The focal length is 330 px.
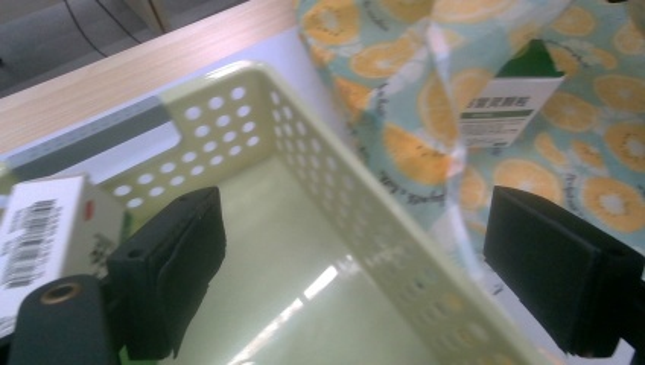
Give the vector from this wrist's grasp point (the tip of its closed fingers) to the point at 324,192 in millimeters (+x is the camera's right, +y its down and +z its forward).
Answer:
(-8, -1, 98)

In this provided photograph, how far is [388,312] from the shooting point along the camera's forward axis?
0.672ft

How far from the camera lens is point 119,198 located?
210 millimetres

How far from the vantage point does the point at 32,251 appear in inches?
5.06

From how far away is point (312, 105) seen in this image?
291mm

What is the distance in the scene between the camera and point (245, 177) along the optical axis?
25.3 centimetres

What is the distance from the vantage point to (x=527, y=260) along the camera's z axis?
0.079m

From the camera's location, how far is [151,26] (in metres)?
1.335

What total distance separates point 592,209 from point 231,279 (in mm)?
264

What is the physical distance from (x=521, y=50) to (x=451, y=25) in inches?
2.69

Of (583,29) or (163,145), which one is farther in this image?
(583,29)

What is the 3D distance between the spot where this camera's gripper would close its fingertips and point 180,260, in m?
0.060

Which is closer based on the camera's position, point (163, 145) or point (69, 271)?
point (69, 271)

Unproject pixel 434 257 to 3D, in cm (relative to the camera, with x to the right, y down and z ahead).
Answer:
(4.8, 3.2, 14.1)

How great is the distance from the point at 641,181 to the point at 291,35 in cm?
33.0

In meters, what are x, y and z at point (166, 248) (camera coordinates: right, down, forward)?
(-0.031, 0.013, 0.065)

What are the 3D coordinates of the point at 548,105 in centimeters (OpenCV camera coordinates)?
(20.2, -6.9, 29.3)

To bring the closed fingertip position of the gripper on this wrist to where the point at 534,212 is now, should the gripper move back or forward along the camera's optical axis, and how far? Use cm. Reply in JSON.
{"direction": "back", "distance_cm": 3.8}

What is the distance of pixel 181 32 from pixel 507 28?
33.8 cm

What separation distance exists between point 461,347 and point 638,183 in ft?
0.710

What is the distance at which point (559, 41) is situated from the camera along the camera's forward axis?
0.335 m

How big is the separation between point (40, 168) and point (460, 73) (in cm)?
23.0

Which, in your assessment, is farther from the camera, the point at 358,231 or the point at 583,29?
the point at 583,29

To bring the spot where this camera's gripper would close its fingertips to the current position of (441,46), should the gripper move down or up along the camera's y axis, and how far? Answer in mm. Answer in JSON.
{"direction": "up", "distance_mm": 84}

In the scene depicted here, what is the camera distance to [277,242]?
22.7 cm

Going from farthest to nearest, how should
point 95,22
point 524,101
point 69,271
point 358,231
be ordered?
point 95,22
point 524,101
point 358,231
point 69,271

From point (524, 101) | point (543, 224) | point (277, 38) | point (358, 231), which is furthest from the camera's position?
point (277, 38)
